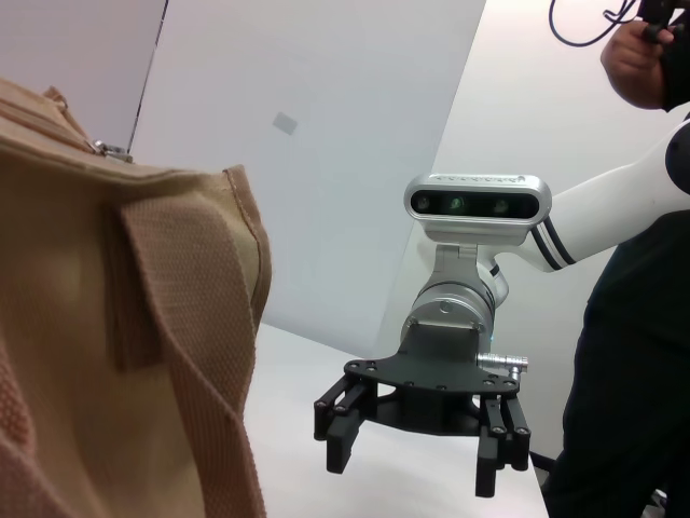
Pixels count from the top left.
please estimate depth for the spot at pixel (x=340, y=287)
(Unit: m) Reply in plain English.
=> The spot at pixel (x=340, y=287) lies at roughly 0.935 m from the camera.
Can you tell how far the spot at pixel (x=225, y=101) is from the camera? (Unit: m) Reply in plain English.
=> The estimated depth of the spot at pixel (x=225, y=101) from the camera is 0.886 m.
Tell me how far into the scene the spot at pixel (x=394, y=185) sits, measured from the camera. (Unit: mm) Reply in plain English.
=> Relative to the camera, the spot at pixel (x=394, y=185) sits at a depth of 910 mm.
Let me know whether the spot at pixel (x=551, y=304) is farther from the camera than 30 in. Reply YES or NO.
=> YES
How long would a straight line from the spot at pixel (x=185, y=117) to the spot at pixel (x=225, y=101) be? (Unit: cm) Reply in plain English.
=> Between the spot at pixel (x=185, y=117) and the spot at pixel (x=225, y=101), the distance is 5.7 cm.
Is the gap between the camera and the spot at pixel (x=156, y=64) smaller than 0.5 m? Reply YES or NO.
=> NO
